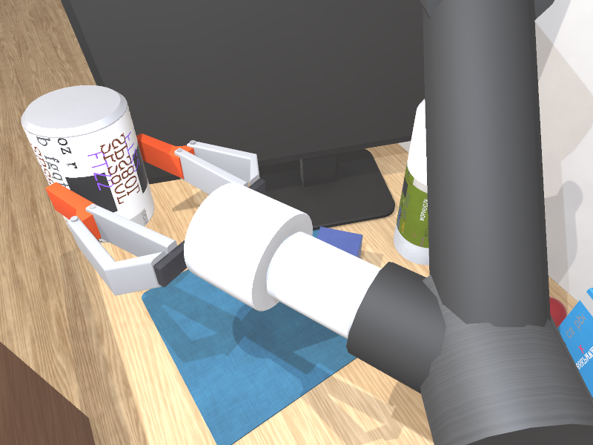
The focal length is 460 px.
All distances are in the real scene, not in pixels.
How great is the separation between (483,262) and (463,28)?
12.1 cm

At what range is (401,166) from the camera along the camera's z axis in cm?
81.3

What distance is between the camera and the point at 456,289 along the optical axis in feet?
0.748

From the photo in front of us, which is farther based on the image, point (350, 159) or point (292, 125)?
point (350, 159)

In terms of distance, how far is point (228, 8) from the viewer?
0.522m

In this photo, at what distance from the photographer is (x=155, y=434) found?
1.742ft

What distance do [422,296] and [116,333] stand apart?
50.4 centimetres

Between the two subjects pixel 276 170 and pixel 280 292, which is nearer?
pixel 280 292

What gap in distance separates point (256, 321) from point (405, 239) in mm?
240

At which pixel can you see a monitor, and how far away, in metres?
(269, 87), 0.607 metres

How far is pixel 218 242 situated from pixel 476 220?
146 millimetres

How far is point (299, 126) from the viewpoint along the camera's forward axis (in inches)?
26.14

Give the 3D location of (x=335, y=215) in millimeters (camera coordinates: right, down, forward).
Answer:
(62, -11, 726)

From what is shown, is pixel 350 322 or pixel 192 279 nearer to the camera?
pixel 350 322

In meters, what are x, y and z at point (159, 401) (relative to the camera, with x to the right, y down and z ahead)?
(-0.167, 0.218, 0.556)

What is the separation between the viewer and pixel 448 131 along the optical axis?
238 millimetres

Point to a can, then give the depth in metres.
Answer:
(91, 148), 0.323 metres

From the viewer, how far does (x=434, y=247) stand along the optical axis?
245 mm

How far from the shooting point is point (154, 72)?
1.839 ft
